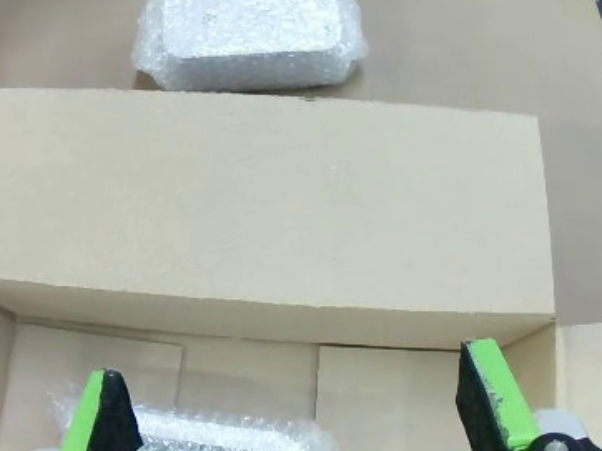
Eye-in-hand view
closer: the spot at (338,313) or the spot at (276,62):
spot at (338,313)
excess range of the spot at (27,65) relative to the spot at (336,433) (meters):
0.094
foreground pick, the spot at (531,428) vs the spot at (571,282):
spot at (531,428)
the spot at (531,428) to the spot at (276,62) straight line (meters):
0.369
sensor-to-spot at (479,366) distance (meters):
0.124
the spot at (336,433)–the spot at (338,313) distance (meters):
0.108
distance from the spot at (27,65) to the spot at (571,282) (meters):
0.481
